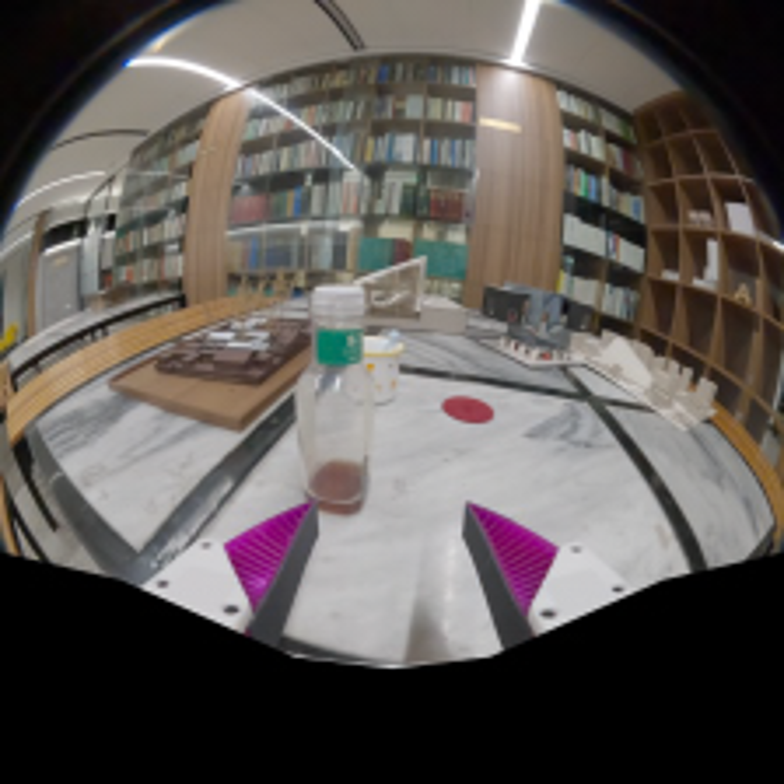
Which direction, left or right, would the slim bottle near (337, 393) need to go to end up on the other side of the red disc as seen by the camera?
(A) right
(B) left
A

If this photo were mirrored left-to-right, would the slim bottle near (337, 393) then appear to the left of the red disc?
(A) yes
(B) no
B

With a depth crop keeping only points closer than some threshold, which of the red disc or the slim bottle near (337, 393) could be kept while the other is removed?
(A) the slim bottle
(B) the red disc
A

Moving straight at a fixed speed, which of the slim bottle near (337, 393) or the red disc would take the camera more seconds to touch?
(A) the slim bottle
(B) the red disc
B

